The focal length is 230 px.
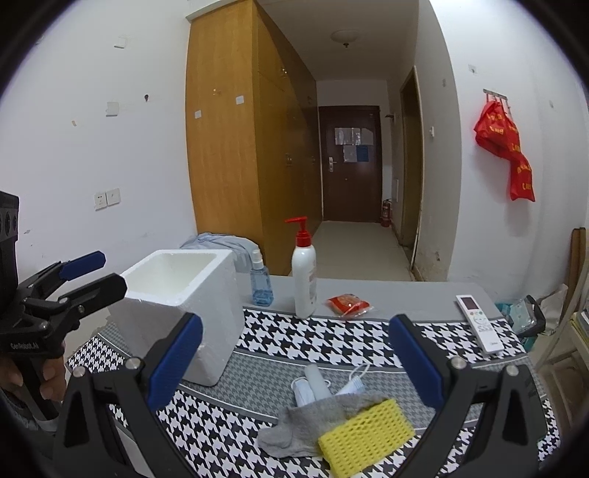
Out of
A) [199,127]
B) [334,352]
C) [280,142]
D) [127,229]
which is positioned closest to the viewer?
[334,352]

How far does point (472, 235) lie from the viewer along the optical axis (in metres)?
1.057

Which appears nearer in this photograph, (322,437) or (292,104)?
(322,437)

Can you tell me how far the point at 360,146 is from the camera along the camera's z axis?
3.371m

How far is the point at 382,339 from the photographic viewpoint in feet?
1.191

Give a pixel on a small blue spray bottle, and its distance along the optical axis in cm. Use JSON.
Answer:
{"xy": [261, 281], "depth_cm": 47.9}

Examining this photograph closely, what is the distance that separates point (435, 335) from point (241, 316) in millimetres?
377

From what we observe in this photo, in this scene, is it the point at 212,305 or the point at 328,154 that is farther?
the point at 328,154

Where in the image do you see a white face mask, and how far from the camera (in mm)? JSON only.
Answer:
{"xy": [305, 389], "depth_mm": 262}

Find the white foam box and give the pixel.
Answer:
[176,294]

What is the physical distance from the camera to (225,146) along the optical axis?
4.563ft

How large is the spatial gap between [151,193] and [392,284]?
4.683ft

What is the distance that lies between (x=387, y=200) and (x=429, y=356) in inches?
152.54

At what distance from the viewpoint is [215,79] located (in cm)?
120.6

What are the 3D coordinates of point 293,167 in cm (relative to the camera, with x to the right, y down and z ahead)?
(-0.8, -84.9, 220.8)

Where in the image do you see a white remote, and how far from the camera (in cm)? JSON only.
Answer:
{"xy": [478, 324], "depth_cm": 31.8}

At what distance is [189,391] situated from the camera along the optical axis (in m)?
0.271

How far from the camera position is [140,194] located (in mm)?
1124

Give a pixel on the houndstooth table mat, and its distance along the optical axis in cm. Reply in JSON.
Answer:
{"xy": [331, 342], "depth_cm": 37.5}

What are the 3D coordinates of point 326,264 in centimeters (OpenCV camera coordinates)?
(33.5, 15.5, 237.8)

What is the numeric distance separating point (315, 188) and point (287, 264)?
1.594 m

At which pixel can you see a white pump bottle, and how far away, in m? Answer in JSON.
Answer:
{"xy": [304, 279], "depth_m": 0.411}

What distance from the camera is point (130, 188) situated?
1045 millimetres
